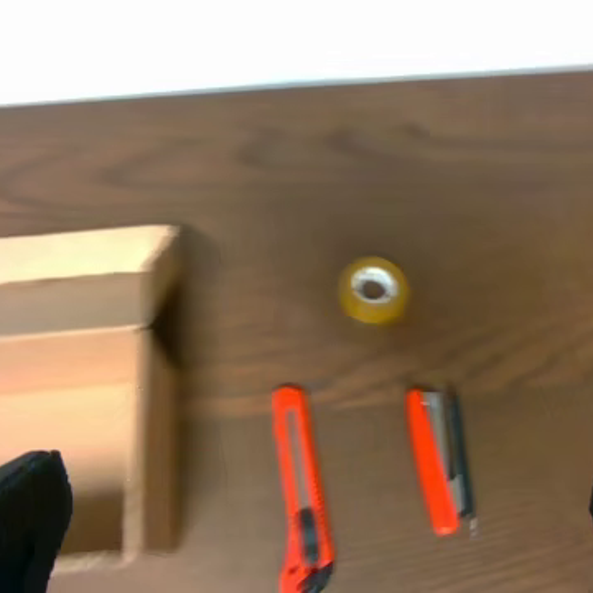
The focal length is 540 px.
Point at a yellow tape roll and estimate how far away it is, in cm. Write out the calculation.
Pixel: (374, 285)
Opposite edges: (340, 290), (409, 290)
Span in the image = 409 - 340 = 69 px
Actual span ≈ 5.8 cm
Distance = focal length * actual span / span in the image = 540 * 5.8 / 69 = 45.4 cm
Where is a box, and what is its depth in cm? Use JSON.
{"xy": [18, 368], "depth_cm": 37.4}
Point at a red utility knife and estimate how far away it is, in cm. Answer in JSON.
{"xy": [308, 557], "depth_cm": 37.2}
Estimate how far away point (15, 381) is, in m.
0.40
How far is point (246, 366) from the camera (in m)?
0.43
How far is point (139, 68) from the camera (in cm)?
52.2
